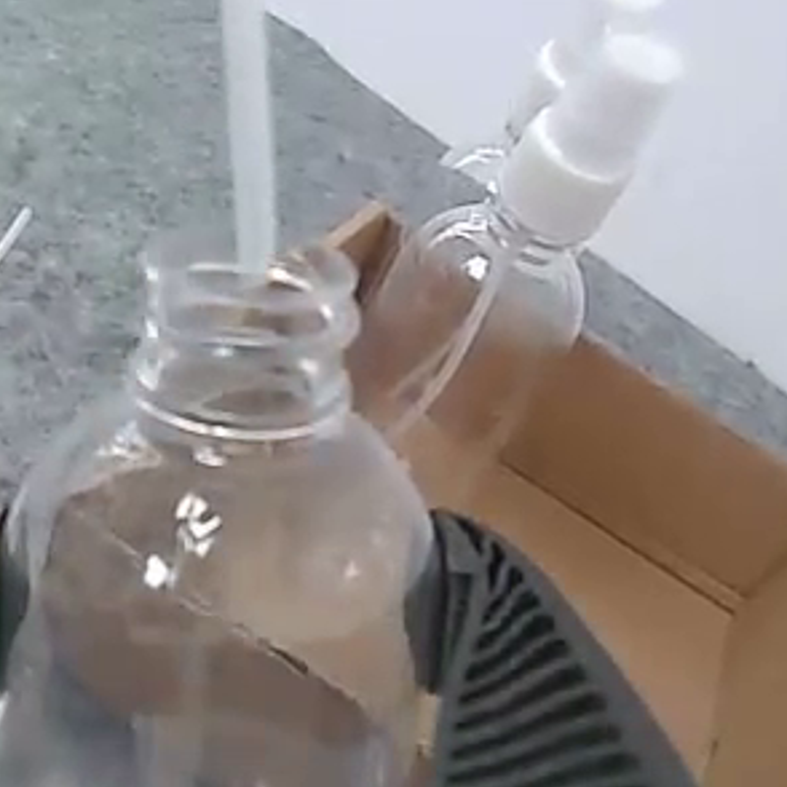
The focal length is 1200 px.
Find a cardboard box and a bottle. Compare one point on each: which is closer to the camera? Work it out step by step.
Cardboard box: pixel (708, 560), depth ≈ 33.6 cm
Bottle: pixel (218, 547), depth ≈ 10.8 cm
Comparison: 10.8 < 33.6
Closer to the camera: bottle
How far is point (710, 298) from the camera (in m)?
0.47
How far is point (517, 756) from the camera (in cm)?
9.1
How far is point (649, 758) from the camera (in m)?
0.09
